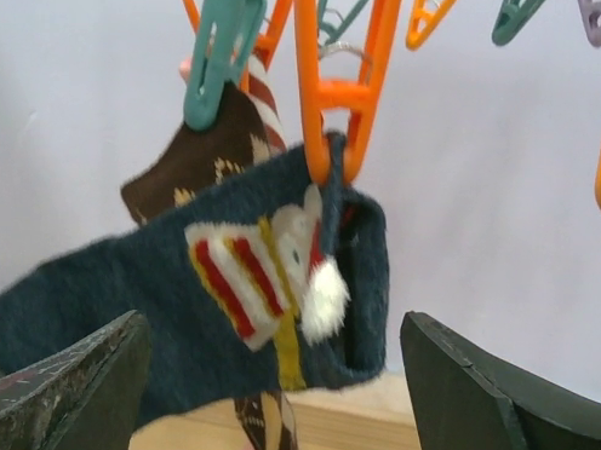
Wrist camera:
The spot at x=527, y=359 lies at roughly 0.685 m from the camera.
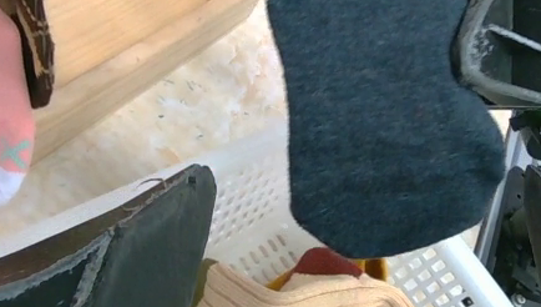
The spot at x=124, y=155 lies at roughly 0.420 m from the camera.
